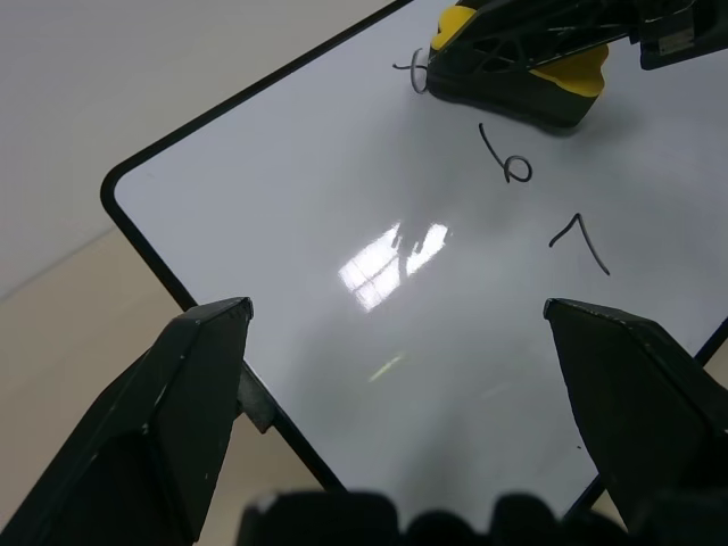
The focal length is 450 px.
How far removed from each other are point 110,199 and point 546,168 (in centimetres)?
17.9

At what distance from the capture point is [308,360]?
15.8 centimetres

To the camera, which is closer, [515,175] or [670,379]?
[670,379]

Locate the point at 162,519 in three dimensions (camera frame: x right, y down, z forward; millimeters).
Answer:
(-30, 36, 67)

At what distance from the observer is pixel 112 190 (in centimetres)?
17.0

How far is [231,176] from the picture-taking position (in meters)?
0.177

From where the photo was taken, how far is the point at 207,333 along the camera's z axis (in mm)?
77

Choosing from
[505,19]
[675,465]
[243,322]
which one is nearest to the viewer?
[675,465]

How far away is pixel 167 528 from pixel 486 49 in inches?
7.16

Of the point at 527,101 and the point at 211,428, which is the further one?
the point at 527,101

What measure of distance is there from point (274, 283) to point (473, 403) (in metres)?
0.083

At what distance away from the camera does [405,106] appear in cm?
20.3

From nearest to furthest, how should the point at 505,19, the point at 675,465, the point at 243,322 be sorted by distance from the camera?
the point at 675,465, the point at 243,322, the point at 505,19

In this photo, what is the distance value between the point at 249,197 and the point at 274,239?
0.020m

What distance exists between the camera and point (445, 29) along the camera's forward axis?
19.1 cm

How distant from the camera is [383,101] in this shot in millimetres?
203

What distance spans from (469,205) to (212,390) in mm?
141

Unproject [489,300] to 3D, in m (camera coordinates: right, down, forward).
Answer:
(0.049, 0.009, 0.174)

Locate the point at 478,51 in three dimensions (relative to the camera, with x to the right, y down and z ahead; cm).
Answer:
(4.5, -8.9, 17.6)

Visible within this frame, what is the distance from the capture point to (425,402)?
0.155 meters

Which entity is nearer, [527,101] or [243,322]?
[243,322]

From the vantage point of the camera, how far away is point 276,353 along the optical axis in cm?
15.8

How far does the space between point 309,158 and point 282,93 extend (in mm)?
35
